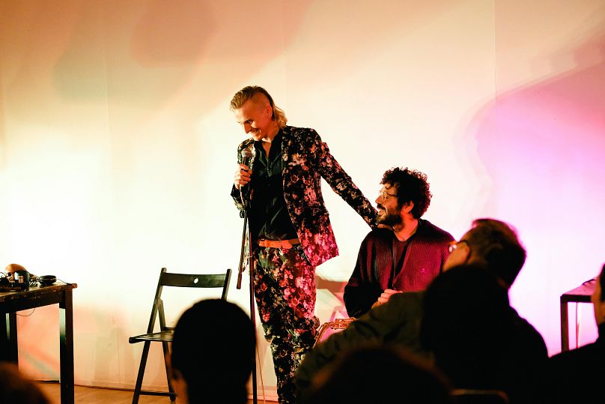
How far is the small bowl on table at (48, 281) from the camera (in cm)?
333.0
